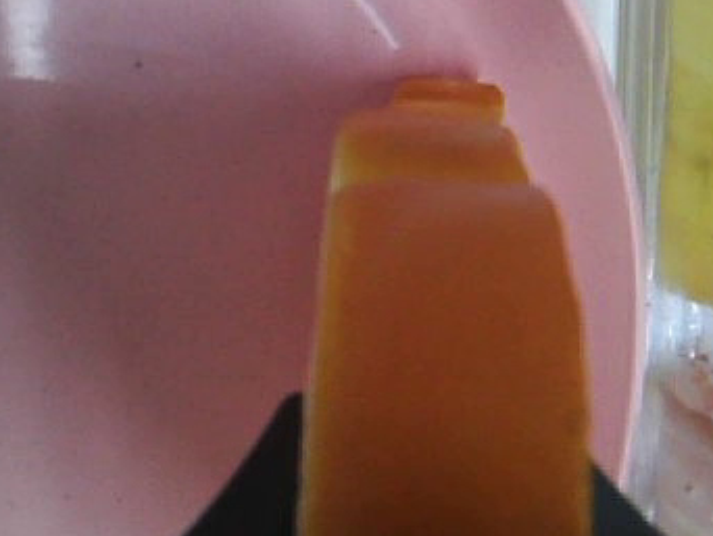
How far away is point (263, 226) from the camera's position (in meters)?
0.17

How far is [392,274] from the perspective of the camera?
0.07m

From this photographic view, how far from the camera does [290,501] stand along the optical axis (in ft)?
0.31

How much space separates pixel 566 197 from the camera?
0.20 meters

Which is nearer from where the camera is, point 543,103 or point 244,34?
point 244,34

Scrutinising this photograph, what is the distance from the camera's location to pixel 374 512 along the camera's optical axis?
7.0 centimetres

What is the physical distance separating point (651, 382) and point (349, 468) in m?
0.20

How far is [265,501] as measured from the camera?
0.09m

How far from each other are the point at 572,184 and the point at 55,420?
4.08 inches

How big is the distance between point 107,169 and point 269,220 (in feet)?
0.10

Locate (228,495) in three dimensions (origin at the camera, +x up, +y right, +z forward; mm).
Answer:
(-20, -11, 95)

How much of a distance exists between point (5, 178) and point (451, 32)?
8.0cm

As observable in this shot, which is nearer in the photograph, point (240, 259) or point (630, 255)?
point (240, 259)

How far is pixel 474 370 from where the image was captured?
73 millimetres

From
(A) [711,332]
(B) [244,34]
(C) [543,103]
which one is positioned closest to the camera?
(B) [244,34]

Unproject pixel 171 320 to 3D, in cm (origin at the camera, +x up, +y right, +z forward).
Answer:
(-0.8, -2.9, 16.5)

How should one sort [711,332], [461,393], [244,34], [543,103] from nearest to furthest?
[461,393] → [244,34] → [543,103] → [711,332]

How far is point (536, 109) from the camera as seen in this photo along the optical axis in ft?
0.63

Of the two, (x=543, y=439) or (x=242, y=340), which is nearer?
(x=543, y=439)

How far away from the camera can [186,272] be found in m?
0.17

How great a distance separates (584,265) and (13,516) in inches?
4.47

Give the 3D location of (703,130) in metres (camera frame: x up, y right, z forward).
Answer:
(0.031, 0.078, 0.228)
